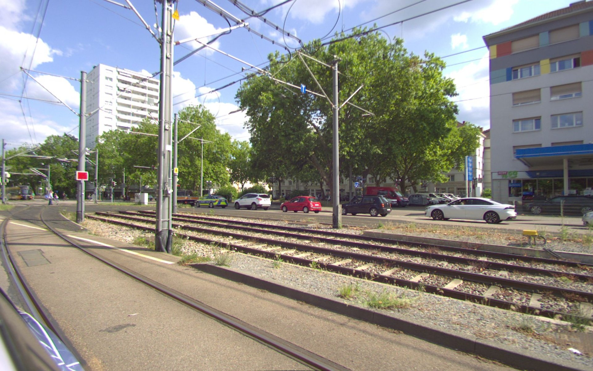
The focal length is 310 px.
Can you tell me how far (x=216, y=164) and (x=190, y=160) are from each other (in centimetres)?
759

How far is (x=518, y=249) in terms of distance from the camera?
8754mm

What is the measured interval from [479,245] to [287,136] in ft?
79.0

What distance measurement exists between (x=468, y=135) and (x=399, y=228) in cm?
5280

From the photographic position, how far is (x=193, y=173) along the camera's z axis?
6660 cm

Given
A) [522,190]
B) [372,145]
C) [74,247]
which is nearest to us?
[74,247]

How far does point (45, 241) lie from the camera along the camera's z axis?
30.7ft

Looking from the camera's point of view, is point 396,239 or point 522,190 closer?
point 396,239

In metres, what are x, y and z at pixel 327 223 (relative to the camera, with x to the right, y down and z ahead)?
(1.76, 1.92, 15.41)

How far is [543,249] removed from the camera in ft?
27.5

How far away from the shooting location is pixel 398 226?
1406cm

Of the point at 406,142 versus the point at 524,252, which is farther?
the point at 406,142

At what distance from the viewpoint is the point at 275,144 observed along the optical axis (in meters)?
40.3

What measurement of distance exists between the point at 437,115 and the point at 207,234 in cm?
3742

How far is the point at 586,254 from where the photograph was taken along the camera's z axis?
7.80m

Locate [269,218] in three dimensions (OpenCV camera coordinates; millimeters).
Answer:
(-1426, 2050, 19257)

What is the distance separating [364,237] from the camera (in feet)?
36.6

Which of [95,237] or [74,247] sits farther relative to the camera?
[95,237]

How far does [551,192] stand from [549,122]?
6854 mm

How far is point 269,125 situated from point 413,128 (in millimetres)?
19673

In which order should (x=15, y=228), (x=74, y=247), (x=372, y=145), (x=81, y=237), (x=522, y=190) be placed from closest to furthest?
1. (x=74, y=247)
2. (x=81, y=237)
3. (x=15, y=228)
4. (x=522, y=190)
5. (x=372, y=145)

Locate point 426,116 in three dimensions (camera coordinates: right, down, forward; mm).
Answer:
(16383, -7984, 37350)

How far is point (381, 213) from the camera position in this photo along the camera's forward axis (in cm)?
2152
